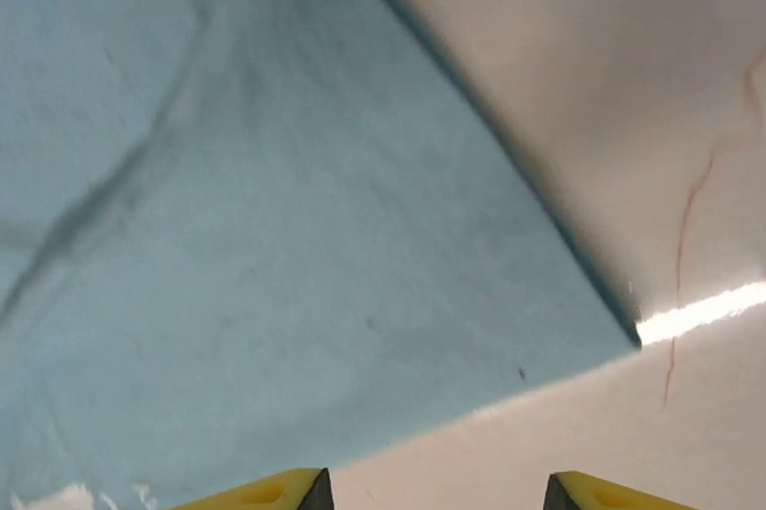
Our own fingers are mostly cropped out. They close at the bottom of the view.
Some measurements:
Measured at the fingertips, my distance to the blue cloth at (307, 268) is 3.6 in.
